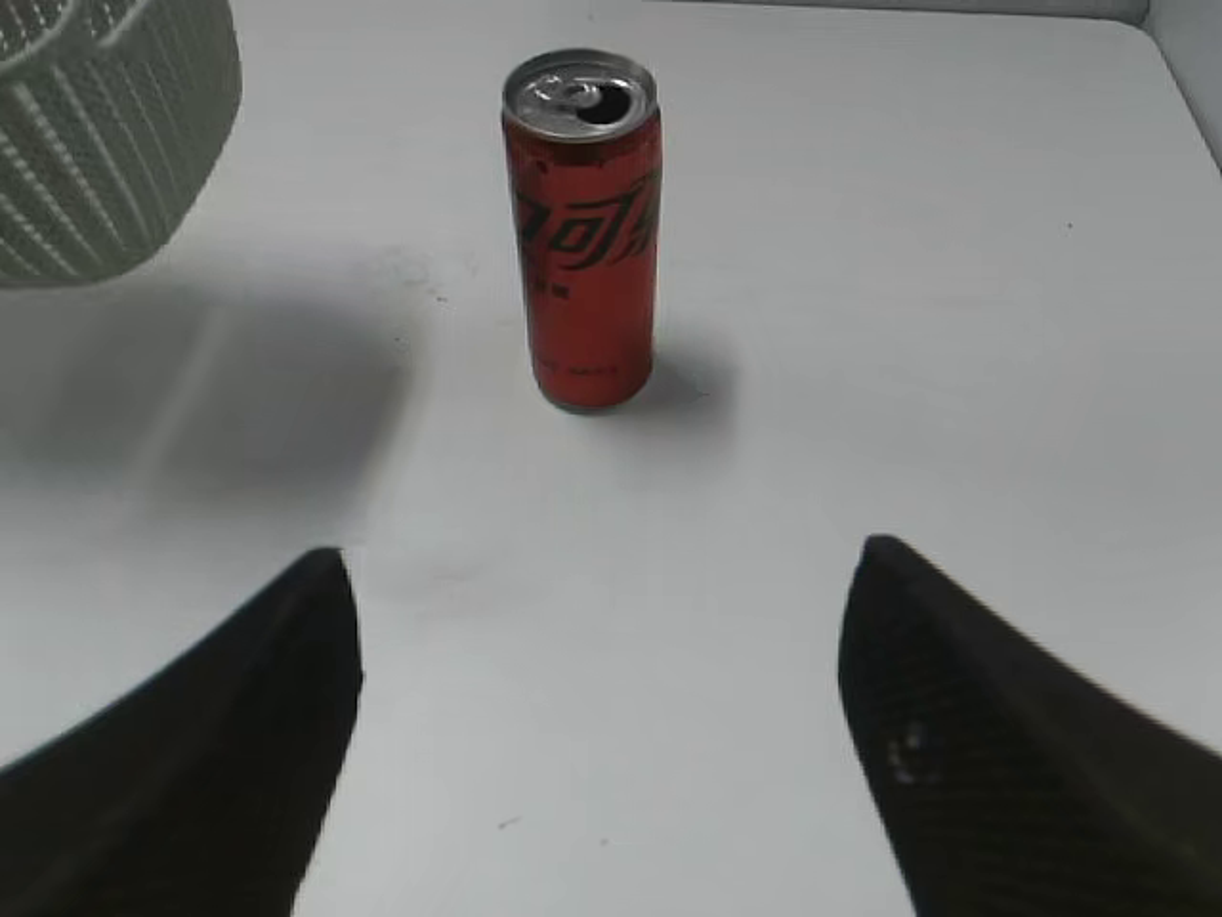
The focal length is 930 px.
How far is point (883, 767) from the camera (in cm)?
11.0
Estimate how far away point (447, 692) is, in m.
0.327
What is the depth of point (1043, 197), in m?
0.499
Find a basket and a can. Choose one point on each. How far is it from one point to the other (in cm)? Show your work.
Basket: pixel (105, 134), depth: about 27.6 cm
Can: pixel (583, 228), depth: about 32.5 cm
Gap in the image plane: about 13.9 cm
Depth gap = 32.5 - 27.6 = 4.9 cm
Straight-line distance = sqrt(gap in the image plane^2 + depth gap^2) = sqrt(13.9^2 + 4.9^2) = 14.7 cm
